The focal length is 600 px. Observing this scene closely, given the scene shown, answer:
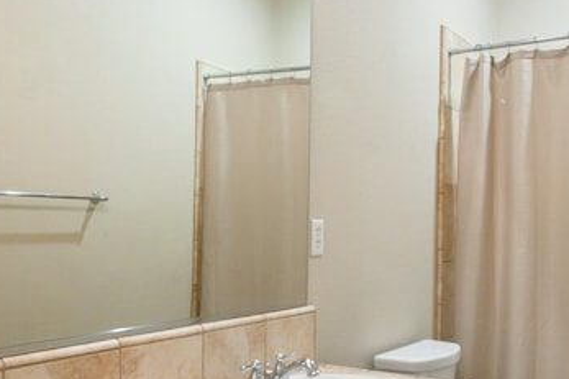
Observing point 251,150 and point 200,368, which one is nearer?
point 200,368

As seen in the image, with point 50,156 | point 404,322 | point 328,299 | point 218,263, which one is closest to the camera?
point 50,156

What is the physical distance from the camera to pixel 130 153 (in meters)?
1.43

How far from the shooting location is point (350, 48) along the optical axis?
2110mm

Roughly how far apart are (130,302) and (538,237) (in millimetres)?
1853

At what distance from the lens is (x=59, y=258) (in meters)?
1.28

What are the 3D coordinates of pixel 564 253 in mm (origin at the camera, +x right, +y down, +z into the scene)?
(1219, 275, 2453)

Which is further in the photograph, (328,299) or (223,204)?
(328,299)

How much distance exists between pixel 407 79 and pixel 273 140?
2.96 feet

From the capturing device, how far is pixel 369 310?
219cm

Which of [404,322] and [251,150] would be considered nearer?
[251,150]

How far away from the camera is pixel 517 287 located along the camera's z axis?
254 cm

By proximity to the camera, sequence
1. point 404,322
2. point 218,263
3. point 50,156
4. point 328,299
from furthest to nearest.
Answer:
1. point 404,322
2. point 328,299
3. point 218,263
4. point 50,156

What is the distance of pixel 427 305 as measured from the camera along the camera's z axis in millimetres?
2638

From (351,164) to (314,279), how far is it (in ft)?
1.48

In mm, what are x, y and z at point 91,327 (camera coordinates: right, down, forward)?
(-400, 291, 1308)

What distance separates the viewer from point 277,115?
1843mm

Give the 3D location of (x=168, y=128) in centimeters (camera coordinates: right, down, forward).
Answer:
(-27, -14, 152)

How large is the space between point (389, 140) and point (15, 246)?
149 centimetres

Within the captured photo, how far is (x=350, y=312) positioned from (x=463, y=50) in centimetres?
145

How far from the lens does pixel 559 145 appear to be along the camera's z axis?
8.24 ft

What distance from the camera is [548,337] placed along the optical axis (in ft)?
8.05

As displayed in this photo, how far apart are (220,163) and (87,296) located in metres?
0.51
